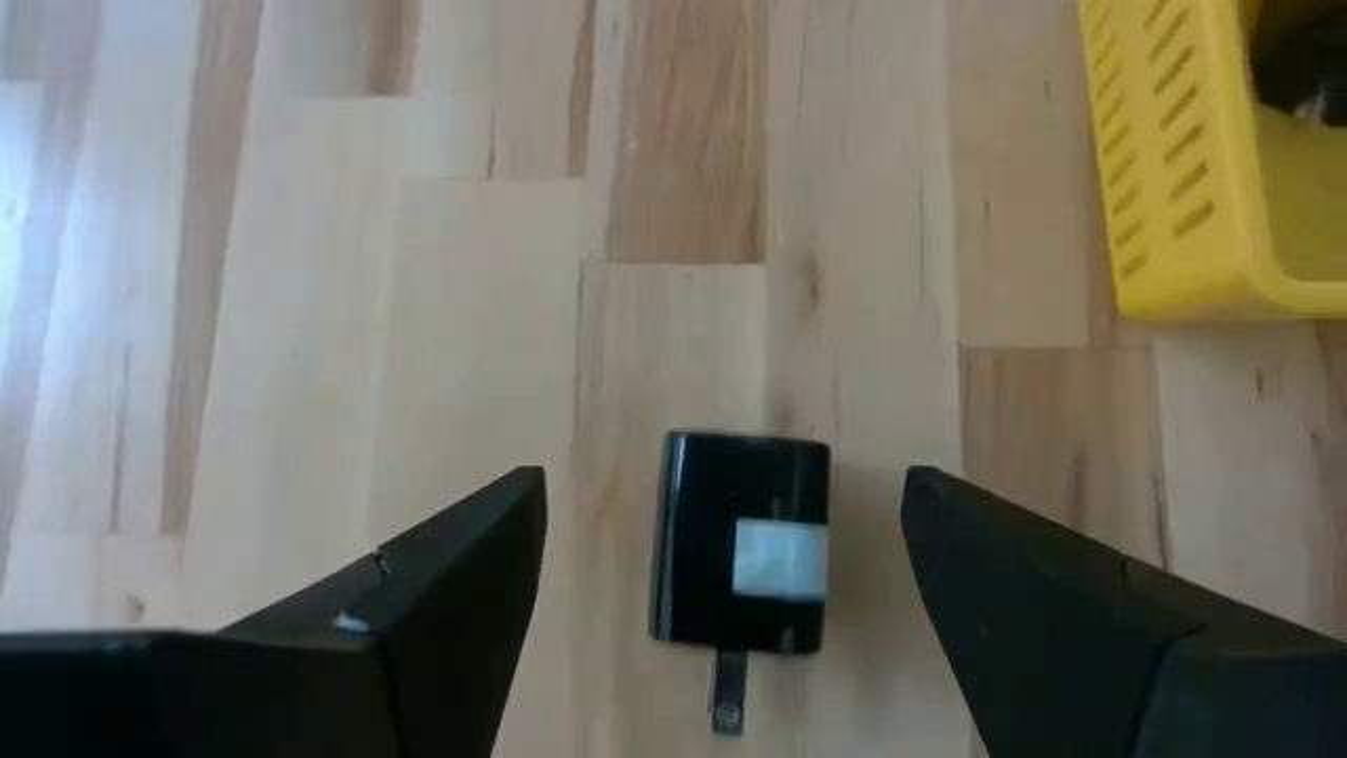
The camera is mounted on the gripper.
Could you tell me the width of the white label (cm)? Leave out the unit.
1.9
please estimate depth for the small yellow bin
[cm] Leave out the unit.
11.3
